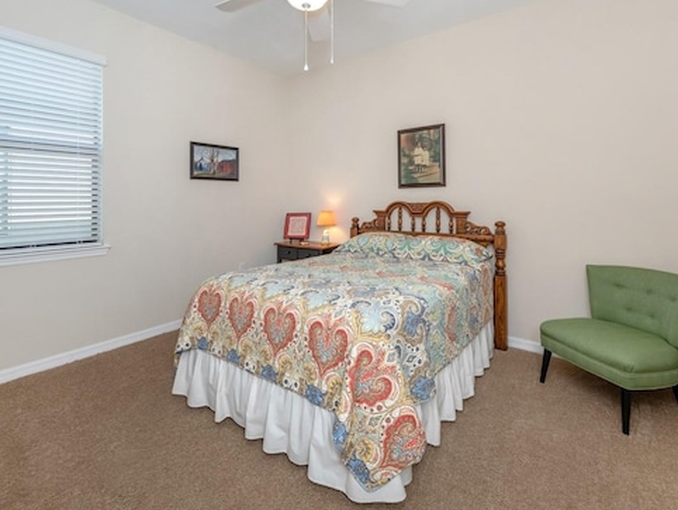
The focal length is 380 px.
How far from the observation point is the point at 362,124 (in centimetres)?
397

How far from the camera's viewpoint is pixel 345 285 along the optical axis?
2122 millimetres

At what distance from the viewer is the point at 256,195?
14.0ft

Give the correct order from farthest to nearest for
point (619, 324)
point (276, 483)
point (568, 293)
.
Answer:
point (568, 293), point (619, 324), point (276, 483)

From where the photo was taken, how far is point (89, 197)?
289 centimetres

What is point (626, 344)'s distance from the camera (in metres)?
2.23

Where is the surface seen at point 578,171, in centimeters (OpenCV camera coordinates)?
(178, -64, 289)

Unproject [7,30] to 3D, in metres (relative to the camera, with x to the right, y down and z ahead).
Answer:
(-2.20, -1.49, 2.32)

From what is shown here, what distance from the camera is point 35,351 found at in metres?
2.69

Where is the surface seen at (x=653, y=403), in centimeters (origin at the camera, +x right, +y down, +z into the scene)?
(184, 86, 241)

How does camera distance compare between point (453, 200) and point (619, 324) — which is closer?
point (619, 324)

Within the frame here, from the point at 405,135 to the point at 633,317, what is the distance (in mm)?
2263

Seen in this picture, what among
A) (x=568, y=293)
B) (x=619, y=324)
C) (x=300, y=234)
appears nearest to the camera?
(x=619, y=324)

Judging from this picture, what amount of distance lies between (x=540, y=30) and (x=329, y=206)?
97.9 inches

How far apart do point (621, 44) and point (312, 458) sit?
328 cm

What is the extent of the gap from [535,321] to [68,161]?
3.87 metres

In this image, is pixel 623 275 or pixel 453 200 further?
pixel 453 200

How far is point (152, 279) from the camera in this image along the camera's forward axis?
339cm

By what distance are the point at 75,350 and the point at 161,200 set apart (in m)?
1.37

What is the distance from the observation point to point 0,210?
2440mm

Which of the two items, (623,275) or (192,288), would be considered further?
(192,288)

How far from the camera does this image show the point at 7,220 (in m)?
2.48

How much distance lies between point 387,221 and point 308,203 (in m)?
1.11
